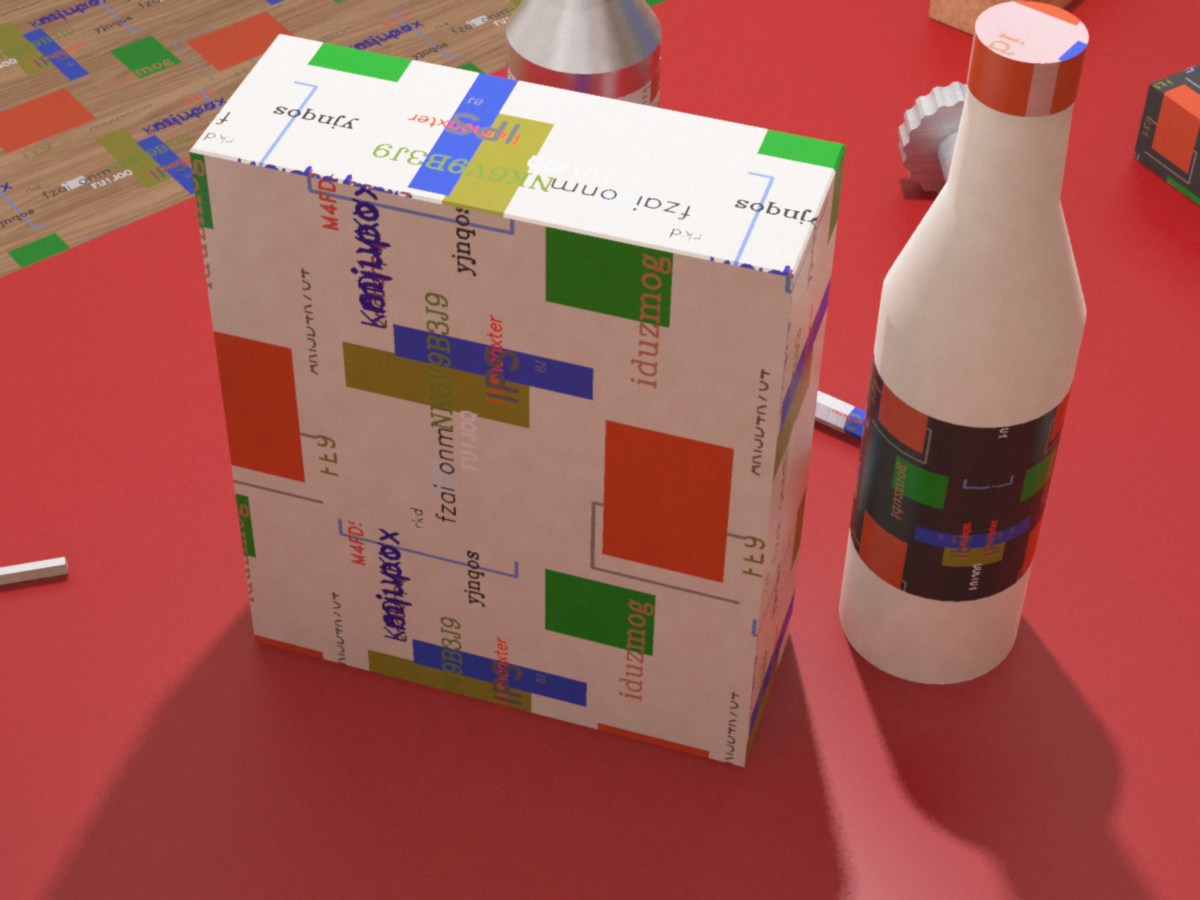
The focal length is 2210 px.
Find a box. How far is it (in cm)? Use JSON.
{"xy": [518, 384], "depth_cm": 61.7}
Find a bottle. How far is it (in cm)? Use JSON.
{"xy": [972, 371], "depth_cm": 63.2}
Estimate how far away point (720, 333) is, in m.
0.581
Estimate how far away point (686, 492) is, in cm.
62.5
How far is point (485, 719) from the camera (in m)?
0.711
